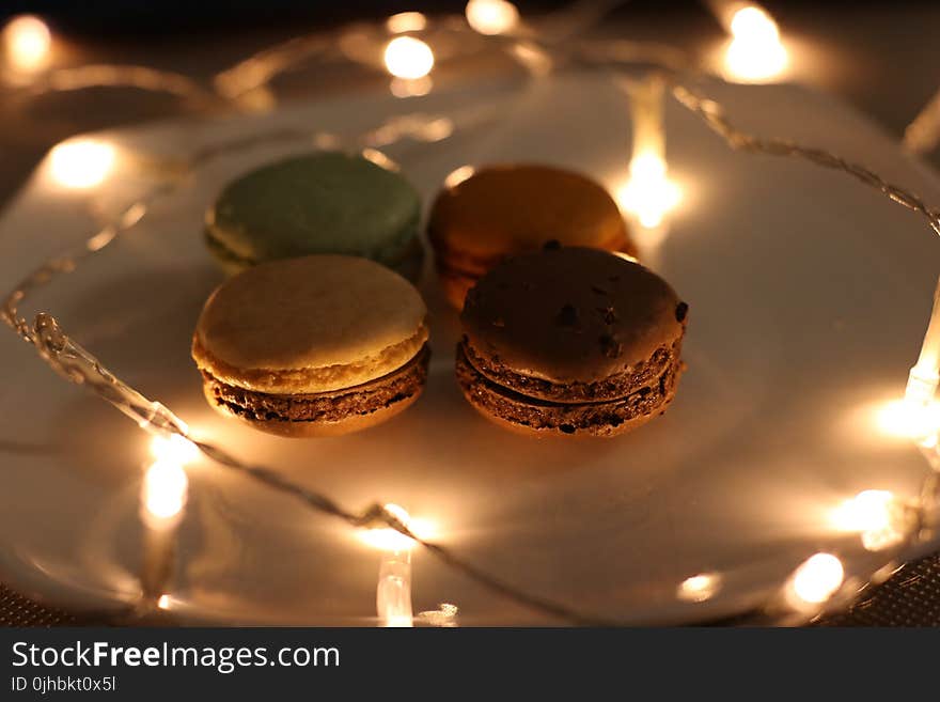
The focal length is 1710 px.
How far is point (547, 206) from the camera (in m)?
0.350
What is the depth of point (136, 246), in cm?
37.7
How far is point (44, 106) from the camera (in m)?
0.494
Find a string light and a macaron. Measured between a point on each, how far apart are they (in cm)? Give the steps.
String light: at (648, 157), depth: about 40.3 cm
Macaron: at (312, 345), depth: about 30.8 cm
Gap across the image: about 8.3 cm
Depth gap = 40.3 - 30.8 = 9.5 cm
Distance = sqrt(gap across the image^2 + depth gap^2) = sqrt(8.3^2 + 9.5^2) = 12.6 cm
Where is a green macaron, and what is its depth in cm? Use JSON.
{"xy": [316, 214], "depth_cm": 35.0}
